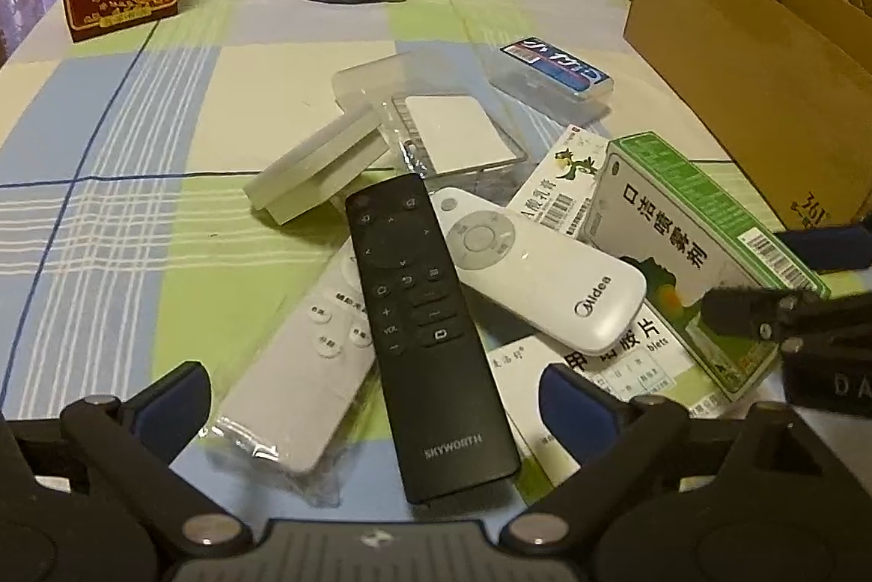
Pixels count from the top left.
The black remote has a width of 3.8 cm.
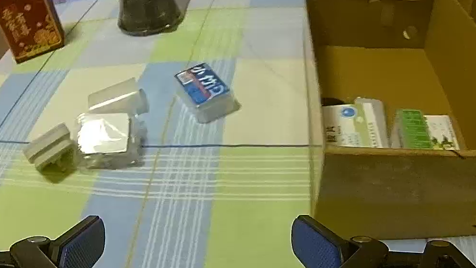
The blue label at (202, 85) has a width of 4.8 cm.
